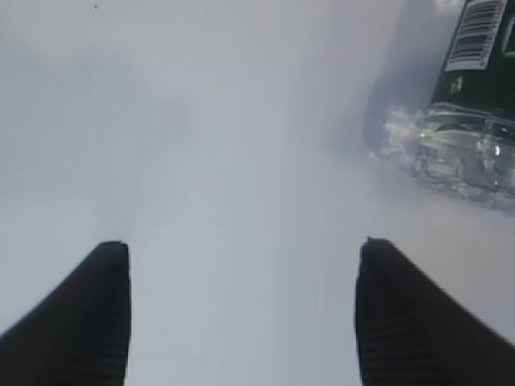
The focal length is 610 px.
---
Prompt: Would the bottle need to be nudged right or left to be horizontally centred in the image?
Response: left

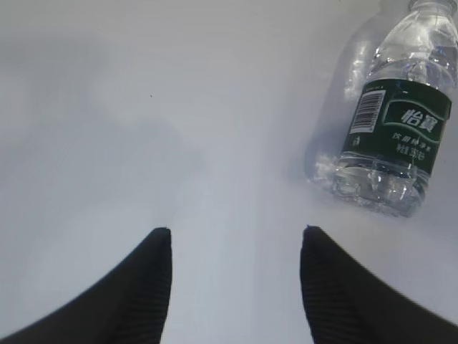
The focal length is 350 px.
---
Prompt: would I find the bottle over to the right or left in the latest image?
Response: right

